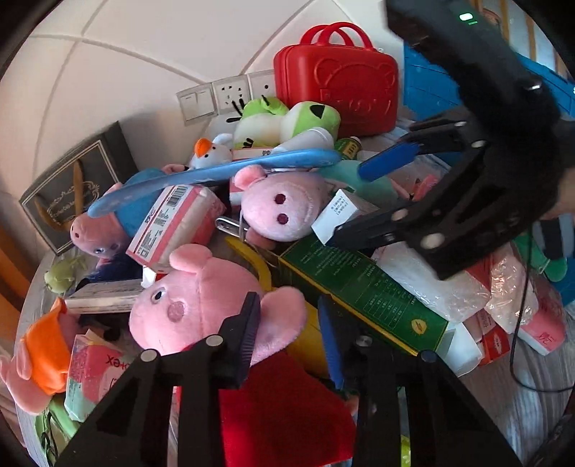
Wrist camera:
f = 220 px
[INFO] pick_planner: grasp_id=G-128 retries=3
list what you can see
Pink and green plush toys, a red case with handles, a long blue curved object, some boxes and packets, wall sockets and a black gripper.

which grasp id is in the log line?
G-128

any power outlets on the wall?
yes, at the back

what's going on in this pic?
A black robot gripper is over a crowded pile of soft toys, boxes and packets against a pale wall.

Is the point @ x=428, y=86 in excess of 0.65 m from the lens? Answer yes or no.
no

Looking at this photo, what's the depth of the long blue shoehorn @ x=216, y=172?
0.218 m

